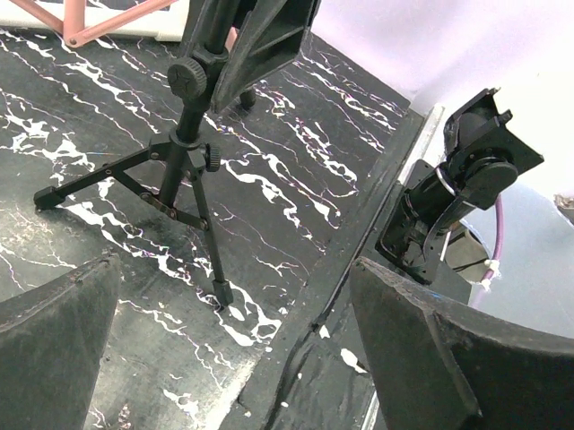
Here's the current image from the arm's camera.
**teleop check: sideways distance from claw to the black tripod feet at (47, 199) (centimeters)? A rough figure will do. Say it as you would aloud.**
left: fifteen centimetres

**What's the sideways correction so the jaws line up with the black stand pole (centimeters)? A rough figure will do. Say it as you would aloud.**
left: three centimetres

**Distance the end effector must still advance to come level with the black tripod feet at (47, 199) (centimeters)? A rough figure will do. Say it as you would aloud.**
twelve centimetres

